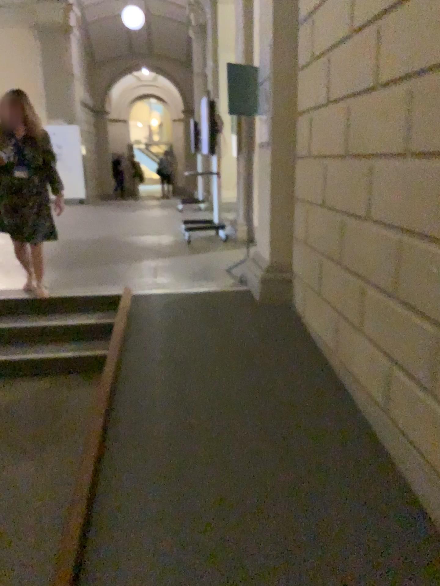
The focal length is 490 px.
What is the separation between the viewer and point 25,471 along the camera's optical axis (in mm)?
2383

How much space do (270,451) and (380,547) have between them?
0.61 meters

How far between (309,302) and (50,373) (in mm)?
1902

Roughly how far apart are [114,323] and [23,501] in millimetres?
1431

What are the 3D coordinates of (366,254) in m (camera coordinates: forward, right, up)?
(2.29, 0.68, 0.15)

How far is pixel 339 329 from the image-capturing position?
2.71 metres

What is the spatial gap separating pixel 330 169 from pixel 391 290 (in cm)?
100

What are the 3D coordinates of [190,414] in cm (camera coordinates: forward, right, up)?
(243, -14, -63)

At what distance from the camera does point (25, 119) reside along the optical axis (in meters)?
3.88

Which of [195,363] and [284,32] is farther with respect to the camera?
[284,32]

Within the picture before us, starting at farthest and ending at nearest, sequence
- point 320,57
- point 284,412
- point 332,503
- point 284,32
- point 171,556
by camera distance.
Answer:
point 284,32, point 320,57, point 284,412, point 332,503, point 171,556

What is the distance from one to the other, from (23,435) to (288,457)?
150cm

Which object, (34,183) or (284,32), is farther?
(34,183)

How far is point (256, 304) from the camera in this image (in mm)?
3781

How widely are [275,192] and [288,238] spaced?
14.3 inches

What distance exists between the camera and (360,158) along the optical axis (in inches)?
91.3

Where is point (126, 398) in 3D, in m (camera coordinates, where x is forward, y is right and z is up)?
(2.57, -0.48, -0.58)

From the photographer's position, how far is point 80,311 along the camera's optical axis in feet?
13.2

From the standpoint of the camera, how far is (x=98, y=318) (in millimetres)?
3770

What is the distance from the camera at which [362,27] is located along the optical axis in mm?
2227

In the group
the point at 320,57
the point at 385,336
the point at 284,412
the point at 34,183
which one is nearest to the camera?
the point at 385,336

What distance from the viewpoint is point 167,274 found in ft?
15.0

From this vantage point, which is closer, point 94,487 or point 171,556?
point 171,556
